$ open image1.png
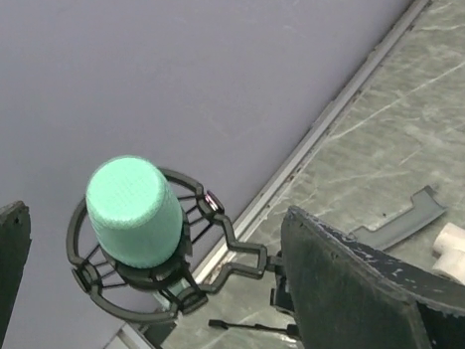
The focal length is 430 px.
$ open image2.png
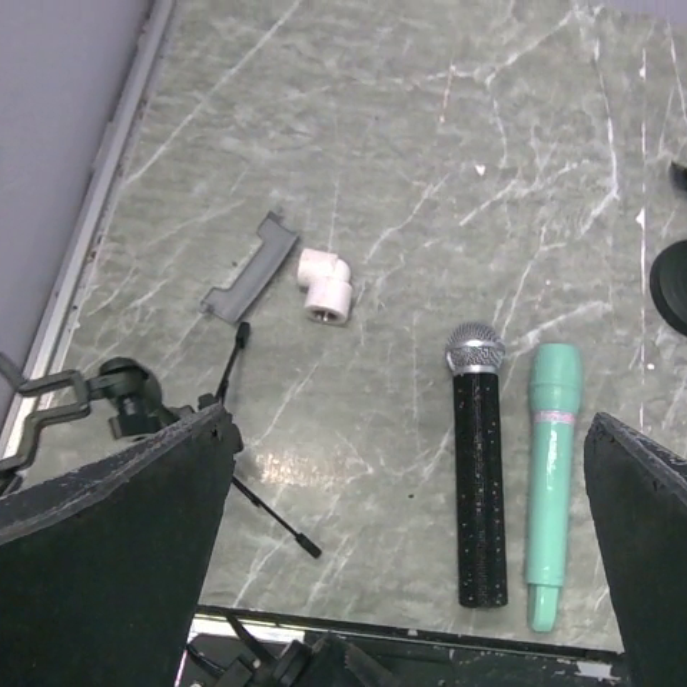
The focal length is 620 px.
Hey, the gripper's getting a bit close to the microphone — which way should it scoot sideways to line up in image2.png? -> Right
